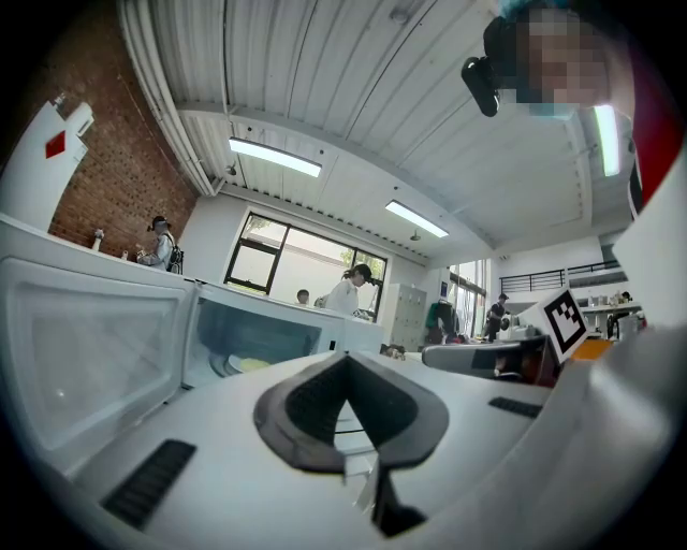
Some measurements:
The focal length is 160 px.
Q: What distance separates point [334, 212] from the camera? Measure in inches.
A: Roughly 117.2 in.
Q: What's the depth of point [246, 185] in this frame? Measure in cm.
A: Roughly 249.2 cm.
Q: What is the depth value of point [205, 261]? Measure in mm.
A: Roughly 2279 mm.
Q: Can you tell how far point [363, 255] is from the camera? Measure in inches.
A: Roughly 142.6 in.
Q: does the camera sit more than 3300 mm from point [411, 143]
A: No.
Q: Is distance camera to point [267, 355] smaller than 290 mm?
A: No.
